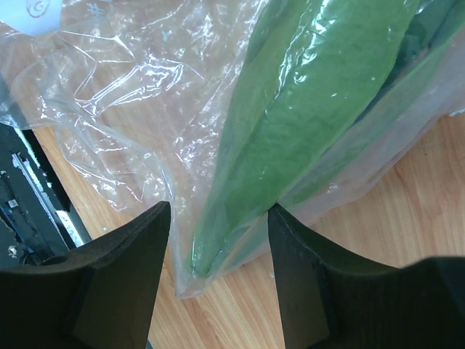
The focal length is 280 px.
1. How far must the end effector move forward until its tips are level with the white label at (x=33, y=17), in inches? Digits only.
1.3
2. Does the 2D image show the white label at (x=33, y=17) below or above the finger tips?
above
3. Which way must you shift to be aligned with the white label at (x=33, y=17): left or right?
left
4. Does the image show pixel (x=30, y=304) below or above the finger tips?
below
